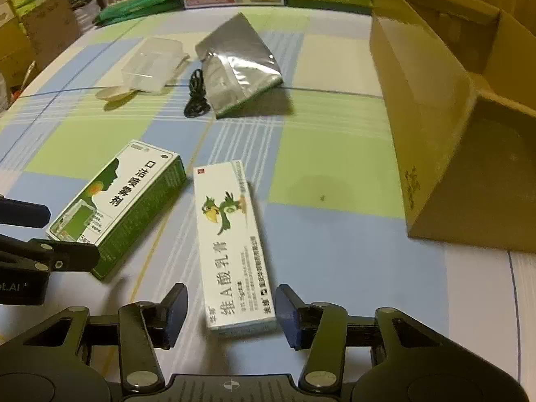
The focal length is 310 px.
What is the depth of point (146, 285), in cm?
21.2
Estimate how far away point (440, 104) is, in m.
0.148
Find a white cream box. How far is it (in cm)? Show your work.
Pixel: (232, 246)
Endpoints: (198, 251), (260, 241)
Span in pixels = sqrt((260 - 198)^2 + (251 - 241)^2) = 63 px
Actual span: about 3.5 cm
Distance from the camera = focal length * actual span / span in pixels = 310 * 3.5 / 63 = 17.2 cm
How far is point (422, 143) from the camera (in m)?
0.184
